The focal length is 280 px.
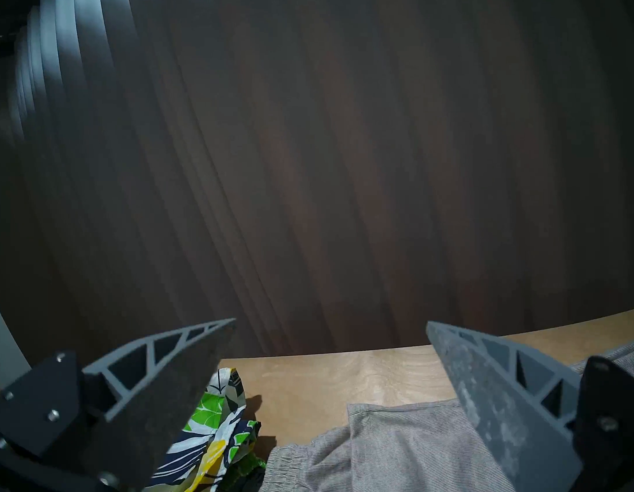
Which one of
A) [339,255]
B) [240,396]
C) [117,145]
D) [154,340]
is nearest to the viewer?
[154,340]

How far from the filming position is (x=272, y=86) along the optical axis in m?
0.849

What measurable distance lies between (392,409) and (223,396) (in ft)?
0.723

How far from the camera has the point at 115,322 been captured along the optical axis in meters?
1.680

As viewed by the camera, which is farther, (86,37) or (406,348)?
(86,37)

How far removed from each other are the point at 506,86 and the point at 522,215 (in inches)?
13.63

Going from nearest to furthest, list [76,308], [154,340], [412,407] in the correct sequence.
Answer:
[154,340]
[412,407]
[76,308]

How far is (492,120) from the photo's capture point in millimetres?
661

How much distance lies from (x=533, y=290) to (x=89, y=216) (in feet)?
6.585

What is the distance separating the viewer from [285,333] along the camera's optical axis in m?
1.201

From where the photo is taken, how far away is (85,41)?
1039 millimetres

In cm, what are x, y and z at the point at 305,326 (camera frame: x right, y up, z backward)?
(-5.1, -32.7, -114.9)

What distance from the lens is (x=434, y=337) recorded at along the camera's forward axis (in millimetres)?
106

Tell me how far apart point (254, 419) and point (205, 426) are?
0.240ft

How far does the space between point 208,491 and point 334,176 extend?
808mm

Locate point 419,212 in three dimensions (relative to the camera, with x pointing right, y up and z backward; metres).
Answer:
(0.305, 0.102, -0.822)

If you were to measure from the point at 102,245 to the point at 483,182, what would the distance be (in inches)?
70.14

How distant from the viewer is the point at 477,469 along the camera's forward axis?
201mm

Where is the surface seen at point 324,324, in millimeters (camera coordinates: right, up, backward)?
(28, -310, -1111)

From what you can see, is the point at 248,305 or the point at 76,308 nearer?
the point at 248,305

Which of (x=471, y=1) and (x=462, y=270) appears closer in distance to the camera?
(x=471, y=1)

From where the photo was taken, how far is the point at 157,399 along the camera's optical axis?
2.64 inches

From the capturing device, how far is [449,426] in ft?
0.817
